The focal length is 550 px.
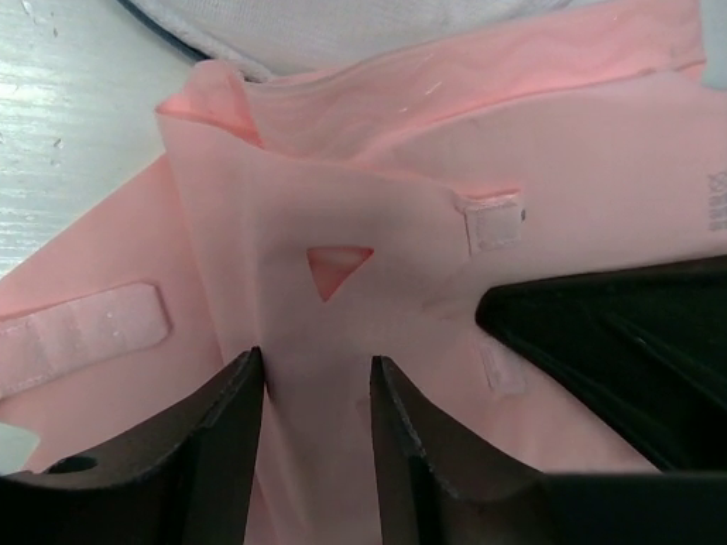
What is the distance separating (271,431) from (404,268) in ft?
0.20

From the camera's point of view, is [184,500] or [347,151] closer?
[184,500]

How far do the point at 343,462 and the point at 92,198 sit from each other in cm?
10.6

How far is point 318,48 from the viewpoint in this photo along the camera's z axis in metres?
0.17

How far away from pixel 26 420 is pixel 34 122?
3.22 inches

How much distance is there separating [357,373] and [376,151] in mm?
63

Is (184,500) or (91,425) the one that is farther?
(91,425)

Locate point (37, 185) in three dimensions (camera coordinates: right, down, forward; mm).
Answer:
(-88, -23, 145)

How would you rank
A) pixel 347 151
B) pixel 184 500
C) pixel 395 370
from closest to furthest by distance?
pixel 184 500 → pixel 395 370 → pixel 347 151

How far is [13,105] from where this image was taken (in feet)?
0.46

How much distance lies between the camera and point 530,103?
5.95 inches

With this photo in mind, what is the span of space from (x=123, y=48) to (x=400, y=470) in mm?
134

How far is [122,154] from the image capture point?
6.02 inches

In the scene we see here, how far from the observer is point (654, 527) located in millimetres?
31

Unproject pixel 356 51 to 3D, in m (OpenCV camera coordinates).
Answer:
(-0.002, -0.070, 0.178)

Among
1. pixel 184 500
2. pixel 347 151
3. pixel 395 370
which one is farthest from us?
pixel 347 151

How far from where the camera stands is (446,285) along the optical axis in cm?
16.2

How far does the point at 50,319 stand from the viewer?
5.79 inches

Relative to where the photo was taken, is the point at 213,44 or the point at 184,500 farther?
the point at 213,44

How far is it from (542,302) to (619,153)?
0.05m

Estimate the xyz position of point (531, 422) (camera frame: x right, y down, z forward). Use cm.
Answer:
(5.4, 4.8, 17.7)

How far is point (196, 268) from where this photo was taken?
0.16 metres

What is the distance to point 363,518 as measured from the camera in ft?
0.56
